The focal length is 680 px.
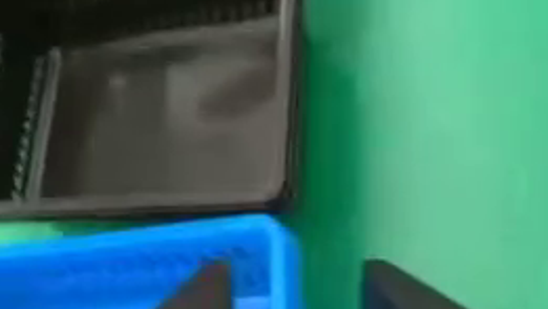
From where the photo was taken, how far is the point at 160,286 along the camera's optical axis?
0.255 meters

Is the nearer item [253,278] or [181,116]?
[253,278]

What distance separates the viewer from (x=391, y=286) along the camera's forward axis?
0.093 m

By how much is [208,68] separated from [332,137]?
2.67 inches

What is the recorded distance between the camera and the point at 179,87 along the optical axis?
311 millimetres

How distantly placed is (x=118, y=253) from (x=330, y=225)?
87mm

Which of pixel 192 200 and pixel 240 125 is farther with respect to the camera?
pixel 240 125

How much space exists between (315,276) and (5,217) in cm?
11.9

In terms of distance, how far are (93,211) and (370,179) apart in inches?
4.23

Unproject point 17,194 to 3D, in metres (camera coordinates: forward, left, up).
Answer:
(0.297, 0.115, -0.018)

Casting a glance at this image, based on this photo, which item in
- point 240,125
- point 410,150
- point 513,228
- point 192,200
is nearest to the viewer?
point 192,200

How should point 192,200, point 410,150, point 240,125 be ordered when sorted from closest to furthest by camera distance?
point 192,200
point 410,150
point 240,125

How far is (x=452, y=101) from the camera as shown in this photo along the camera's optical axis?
10.63 inches

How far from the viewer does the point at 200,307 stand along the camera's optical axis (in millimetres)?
85

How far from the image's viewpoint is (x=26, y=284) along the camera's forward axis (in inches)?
9.90

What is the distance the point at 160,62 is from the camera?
0.318 m

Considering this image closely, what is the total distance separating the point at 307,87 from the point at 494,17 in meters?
0.079

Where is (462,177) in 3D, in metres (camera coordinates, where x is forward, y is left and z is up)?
(0.258, -0.070, -0.009)

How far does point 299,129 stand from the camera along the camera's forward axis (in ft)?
0.848

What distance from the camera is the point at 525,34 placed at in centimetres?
27.0

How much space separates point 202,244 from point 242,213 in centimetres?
1.8

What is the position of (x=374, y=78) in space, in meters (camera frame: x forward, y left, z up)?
(0.285, -0.041, 0.031)
